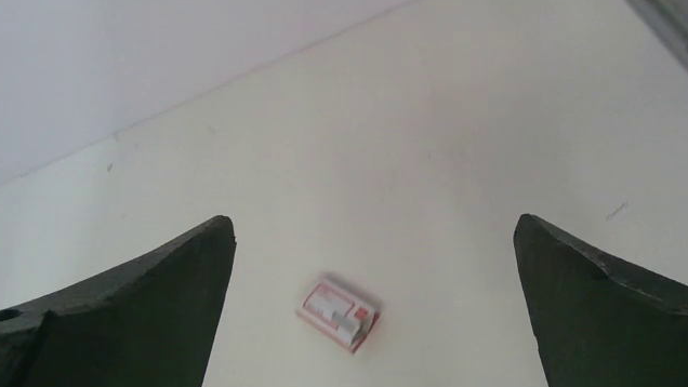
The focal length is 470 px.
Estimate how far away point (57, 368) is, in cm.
6.6
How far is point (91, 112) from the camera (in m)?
0.689
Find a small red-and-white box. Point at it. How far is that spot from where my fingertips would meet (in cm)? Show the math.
Where the fingertips would meet: at (373, 223), depth ≈ 14.9 cm
Small red-and-white box: at (335, 309), depth ≈ 40.7 cm
Ahead = object depth − fingertip depth = 40.7 − 14.9 = 25.8 cm
Right of the fingertips ≈ -3.6 cm
Down from the fingertips ≈ 10.5 cm
Distance = √(ahead² + right² + down²) = √(25.8² + (-3.6)² + 10.5²) = 28.1 cm
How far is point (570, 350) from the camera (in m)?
0.107
